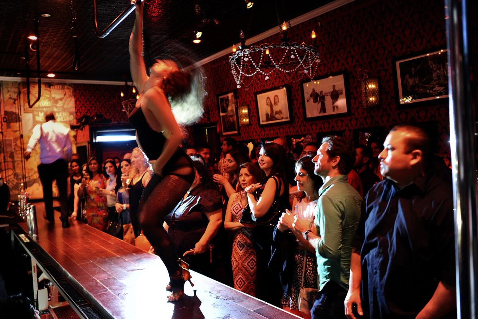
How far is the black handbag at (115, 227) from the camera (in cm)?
439.5
